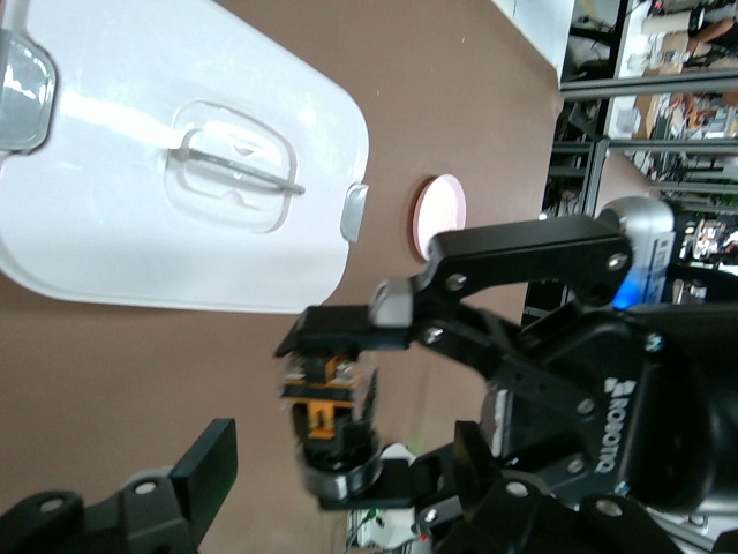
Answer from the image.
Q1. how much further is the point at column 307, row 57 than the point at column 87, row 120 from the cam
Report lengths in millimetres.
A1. Approx. 309 millimetres

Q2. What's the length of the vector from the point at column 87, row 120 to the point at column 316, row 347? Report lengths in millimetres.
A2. Approx. 232 millimetres

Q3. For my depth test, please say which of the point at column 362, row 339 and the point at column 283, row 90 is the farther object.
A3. The point at column 283, row 90

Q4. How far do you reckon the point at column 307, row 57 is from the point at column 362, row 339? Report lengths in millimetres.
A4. Approx. 535 millimetres

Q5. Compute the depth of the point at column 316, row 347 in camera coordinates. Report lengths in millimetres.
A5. Approx. 180 millimetres

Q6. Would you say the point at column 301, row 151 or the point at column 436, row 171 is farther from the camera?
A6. The point at column 436, row 171

